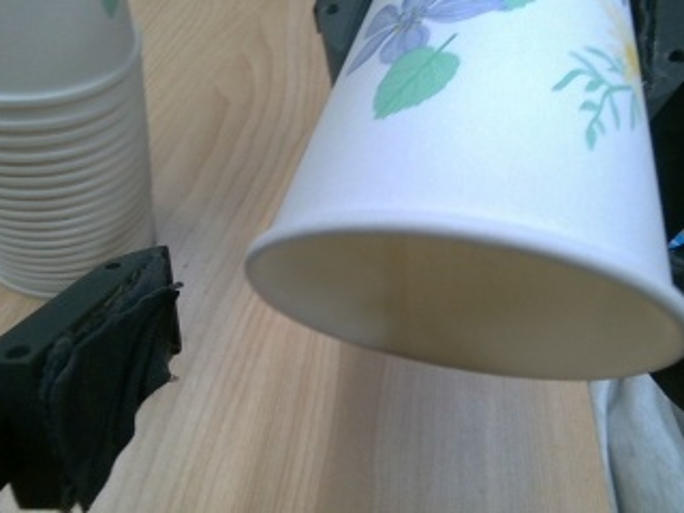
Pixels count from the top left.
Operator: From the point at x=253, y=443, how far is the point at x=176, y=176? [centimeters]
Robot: distance from the point at x=253, y=443 to the point at x=176, y=176 is roughly 15.2 centimeters
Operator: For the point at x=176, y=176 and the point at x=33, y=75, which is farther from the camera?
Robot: Of the point at x=176, y=176 and the point at x=33, y=75, the one farther from the camera is the point at x=176, y=176.
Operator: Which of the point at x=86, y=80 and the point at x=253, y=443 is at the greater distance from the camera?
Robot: Measured from the camera, the farther of the point at x=86, y=80 and the point at x=253, y=443 is the point at x=253, y=443.
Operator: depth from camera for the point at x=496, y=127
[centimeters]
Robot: The camera sees the point at x=496, y=127 at a depth of 6.0 centimeters.
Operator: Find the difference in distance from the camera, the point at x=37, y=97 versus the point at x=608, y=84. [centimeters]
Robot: The depth offset of the point at x=37, y=97 relative to the point at x=608, y=84 is 6.4 centimeters.
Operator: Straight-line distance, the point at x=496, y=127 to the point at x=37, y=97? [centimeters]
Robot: Going straight from the point at x=496, y=127 to the point at x=37, y=97 covers 13.0 centimeters.
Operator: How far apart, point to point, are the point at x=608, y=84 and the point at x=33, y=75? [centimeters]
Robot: The actual distance between the point at x=608, y=84 and the point at x=33, y=75 is close to 13.9 centimeters.
